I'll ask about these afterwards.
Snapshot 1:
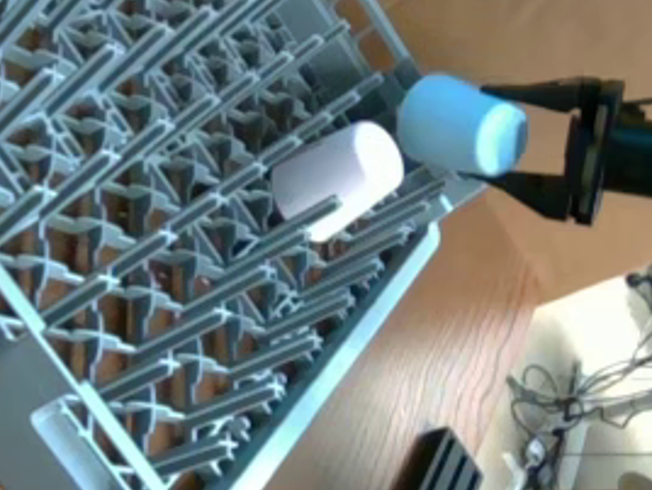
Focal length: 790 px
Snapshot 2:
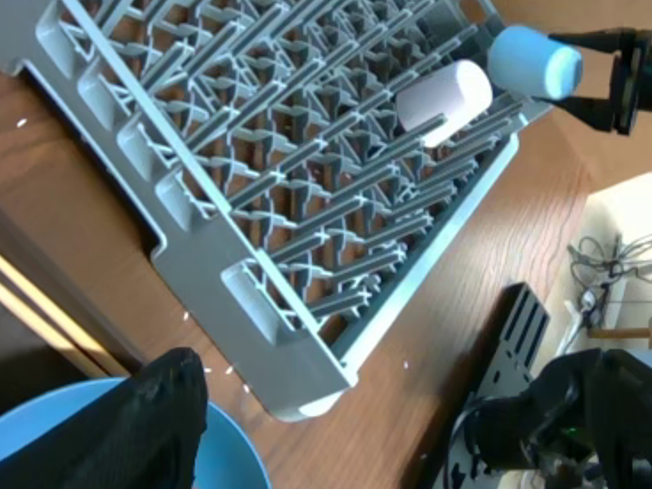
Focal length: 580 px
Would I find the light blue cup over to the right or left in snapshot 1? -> Right
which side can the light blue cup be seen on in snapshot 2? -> Right
